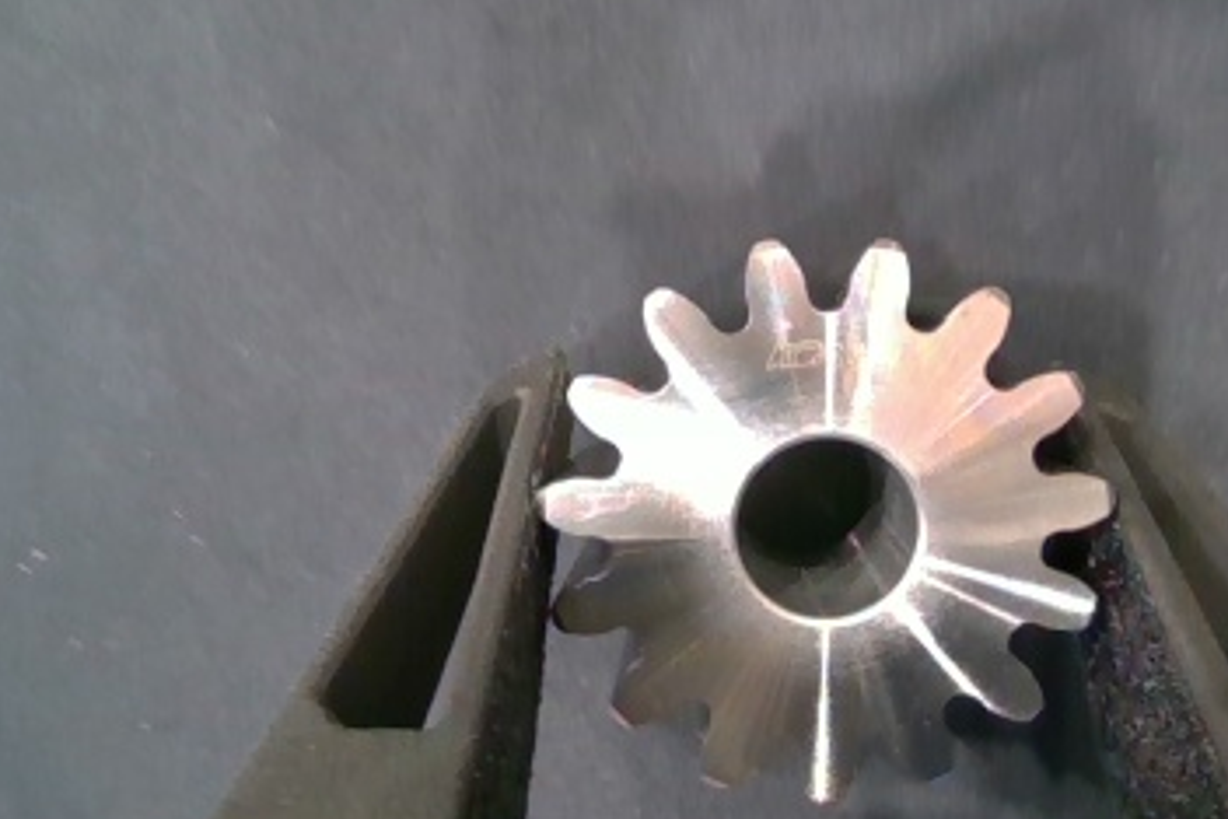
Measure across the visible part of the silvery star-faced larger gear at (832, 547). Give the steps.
Real span ≈ 4.7 cm
Opposite edges: (748, 258), (894, 759)
Span in pixels = √((894 − 748)² + (759 − 258)²) = 522 px
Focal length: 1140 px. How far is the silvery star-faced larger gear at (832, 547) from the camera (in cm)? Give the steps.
Depth = focal length × real span / span in pixels = 1140 × 4.7 / 522 = 10.3 cm
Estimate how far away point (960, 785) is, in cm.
14.2
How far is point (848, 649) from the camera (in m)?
0.10
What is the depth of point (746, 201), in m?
0.13
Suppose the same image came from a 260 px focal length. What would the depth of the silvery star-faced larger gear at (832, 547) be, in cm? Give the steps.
Depth = focal length × real span / span in pixels = 260 × 4.7 / 522 = 2.3 cm
